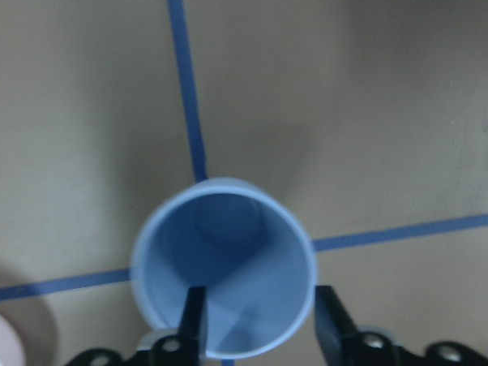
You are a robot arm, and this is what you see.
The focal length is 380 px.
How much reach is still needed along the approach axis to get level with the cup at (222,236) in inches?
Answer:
4.2 inches
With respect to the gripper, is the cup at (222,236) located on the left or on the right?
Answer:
left
